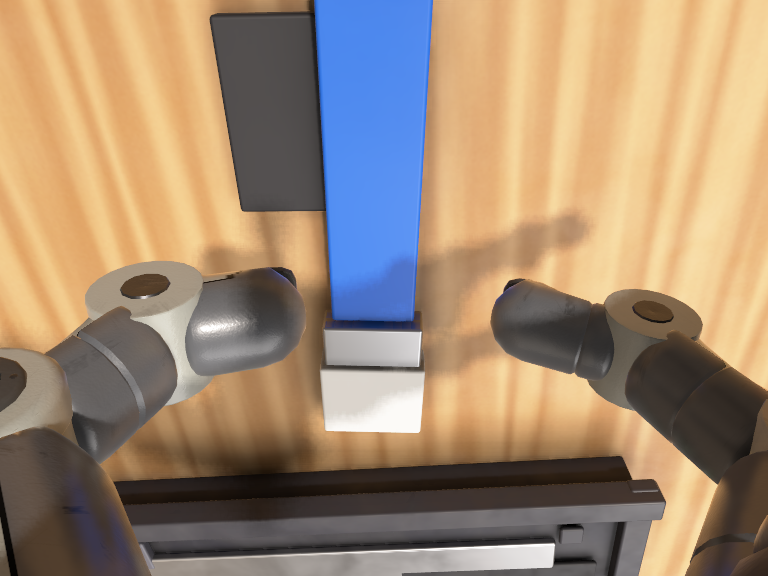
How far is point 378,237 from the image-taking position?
0.269m

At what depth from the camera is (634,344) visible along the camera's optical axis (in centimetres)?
12.2

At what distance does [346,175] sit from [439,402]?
173 millimetres

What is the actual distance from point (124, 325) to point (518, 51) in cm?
20.7

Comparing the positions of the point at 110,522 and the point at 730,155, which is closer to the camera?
the point at 110,522

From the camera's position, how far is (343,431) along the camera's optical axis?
1.219 feet

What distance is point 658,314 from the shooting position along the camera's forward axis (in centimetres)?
12.6

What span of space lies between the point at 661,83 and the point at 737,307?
0.469 ft

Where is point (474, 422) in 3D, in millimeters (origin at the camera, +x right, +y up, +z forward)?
(60, -89, 365)

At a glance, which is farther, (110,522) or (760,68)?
(760,68)

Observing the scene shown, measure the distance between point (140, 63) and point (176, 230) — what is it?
8.4cm

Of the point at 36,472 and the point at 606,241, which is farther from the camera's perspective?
the point at 606,241

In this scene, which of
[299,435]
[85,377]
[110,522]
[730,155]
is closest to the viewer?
[110,522]

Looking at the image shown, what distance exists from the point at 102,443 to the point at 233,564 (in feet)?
1.110

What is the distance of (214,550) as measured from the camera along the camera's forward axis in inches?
15.65

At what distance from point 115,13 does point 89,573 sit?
0.245 meters

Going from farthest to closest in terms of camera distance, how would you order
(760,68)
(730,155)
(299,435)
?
1. (299,435)
2. (730,155)
3. (760,68)

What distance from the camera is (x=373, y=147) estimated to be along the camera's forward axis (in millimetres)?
241

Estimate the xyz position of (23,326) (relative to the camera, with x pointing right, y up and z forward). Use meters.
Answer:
(-0.216, -0.023, 0.330)

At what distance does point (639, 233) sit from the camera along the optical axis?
0.955 ft

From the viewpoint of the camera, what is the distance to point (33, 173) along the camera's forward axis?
280mm

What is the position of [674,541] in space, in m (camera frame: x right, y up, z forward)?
(0.225, -0.197, 0.427)

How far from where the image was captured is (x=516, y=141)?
0.267 metres
